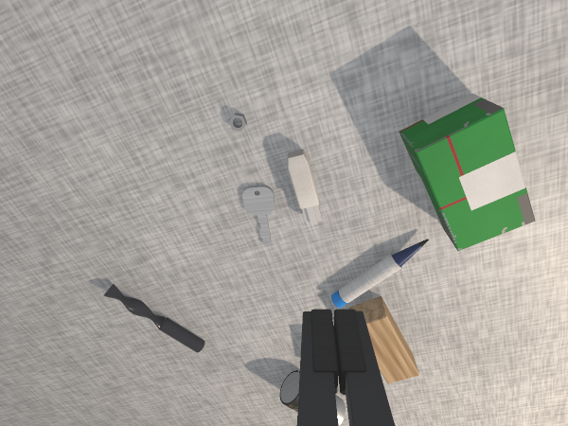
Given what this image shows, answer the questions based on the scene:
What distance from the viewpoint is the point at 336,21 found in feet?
0.628

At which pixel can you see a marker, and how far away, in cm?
[374,275], 26.5 cm

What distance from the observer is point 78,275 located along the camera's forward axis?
0.296m

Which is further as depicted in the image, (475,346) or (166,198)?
(475,346)

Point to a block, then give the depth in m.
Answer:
(387, 342), 0.285 m

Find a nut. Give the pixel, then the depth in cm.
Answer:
(234, 125), 22.0 cm

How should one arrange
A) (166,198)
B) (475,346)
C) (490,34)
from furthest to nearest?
(475,346) → (166,198) → (490,34)

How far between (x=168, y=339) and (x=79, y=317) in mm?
84

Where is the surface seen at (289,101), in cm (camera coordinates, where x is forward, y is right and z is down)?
(21.5, 0.3, -7.0)

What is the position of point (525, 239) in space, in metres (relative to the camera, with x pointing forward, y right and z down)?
(0.256, 0.182, 0.019)

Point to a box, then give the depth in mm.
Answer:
(470,170), 190 mm

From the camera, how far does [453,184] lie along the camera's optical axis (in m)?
0.195

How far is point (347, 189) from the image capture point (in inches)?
9.56

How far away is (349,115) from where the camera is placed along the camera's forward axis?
0.712ft

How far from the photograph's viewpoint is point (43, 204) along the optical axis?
262mm

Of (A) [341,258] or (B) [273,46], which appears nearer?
(B) [273,46]

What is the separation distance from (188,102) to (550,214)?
10.34 inches

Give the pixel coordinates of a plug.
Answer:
[304,186]

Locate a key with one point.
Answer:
[260,207]

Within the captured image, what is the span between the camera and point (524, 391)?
1.134ft

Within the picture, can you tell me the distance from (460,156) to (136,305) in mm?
276

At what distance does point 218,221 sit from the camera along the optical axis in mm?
261

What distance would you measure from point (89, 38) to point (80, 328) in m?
0.262
